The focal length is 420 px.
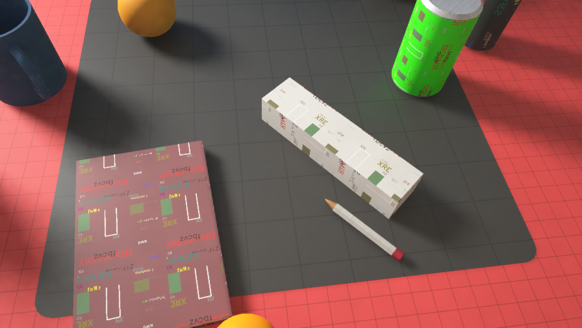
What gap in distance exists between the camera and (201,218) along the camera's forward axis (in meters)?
0.40

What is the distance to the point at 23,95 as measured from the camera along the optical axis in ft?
1.52

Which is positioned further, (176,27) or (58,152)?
(176,27)

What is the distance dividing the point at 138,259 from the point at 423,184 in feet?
0.97

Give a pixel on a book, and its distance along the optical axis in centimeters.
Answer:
[147, 241], 38.3 centimeters

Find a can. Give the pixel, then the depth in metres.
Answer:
(433, 43), 0.449 metres

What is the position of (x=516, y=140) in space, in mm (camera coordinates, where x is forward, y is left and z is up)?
(494, -265, 28)

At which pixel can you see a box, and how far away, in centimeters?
[340, 147], 42.7 centimeters

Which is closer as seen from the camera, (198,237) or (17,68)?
(198,237)

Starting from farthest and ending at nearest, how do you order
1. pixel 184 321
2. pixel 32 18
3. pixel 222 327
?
pixel 32 18
pixel 184 321
pixel 222 327

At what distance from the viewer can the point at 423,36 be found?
1.473 feet

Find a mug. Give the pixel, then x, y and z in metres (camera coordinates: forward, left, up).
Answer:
(31, 47), at (0.434, 0.268, 0.121)

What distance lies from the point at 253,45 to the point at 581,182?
1.382 feet

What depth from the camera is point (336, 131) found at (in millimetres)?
437

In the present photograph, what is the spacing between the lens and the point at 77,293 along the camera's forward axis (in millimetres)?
356

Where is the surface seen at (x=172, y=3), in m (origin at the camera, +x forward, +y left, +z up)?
(0.523, 0.148, 0.199)

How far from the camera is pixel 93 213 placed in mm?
395

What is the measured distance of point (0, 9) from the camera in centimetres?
45.7

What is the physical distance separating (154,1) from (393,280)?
16.24 inches

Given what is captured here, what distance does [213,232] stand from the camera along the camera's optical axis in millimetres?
392

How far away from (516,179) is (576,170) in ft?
0.25
